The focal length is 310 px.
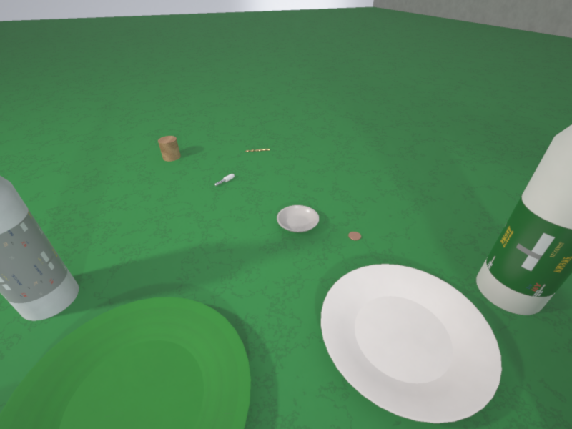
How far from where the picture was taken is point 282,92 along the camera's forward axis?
1.260 meters

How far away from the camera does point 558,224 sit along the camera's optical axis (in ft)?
1.136

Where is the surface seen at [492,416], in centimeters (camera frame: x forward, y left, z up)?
(33.4, -22.4, -21.9)

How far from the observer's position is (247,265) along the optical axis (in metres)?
0.512

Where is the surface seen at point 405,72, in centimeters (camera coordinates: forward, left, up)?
(149.2, -57.7, 68.8)

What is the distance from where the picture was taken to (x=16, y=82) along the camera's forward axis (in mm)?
1425

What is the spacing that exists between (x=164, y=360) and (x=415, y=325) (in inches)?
12.94

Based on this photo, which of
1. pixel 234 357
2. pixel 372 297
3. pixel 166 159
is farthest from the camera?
pixel 166 159

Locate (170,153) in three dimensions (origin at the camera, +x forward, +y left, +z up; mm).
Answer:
(791, 297, 157)

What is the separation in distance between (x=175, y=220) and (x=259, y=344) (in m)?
0.318

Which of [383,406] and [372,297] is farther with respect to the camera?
[372,297]

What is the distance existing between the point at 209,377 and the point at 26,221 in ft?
0.963

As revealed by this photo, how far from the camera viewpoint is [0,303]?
45.7cm

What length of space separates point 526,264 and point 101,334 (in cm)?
55.3

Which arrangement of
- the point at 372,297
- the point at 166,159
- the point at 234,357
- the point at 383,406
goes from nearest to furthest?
the point at 383,406 < the point at 234,357 < the point at 372,297 < the point at 166,159

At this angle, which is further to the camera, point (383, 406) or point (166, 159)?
point (166, 159)

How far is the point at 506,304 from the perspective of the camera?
0.434 metres

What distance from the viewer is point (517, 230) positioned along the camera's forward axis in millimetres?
390

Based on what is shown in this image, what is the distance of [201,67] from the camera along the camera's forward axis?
5.310 feet

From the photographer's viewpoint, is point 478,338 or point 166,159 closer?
point 478,338

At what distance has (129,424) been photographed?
0.329 metres

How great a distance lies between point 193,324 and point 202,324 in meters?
0.013

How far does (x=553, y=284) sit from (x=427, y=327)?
0.164 meters
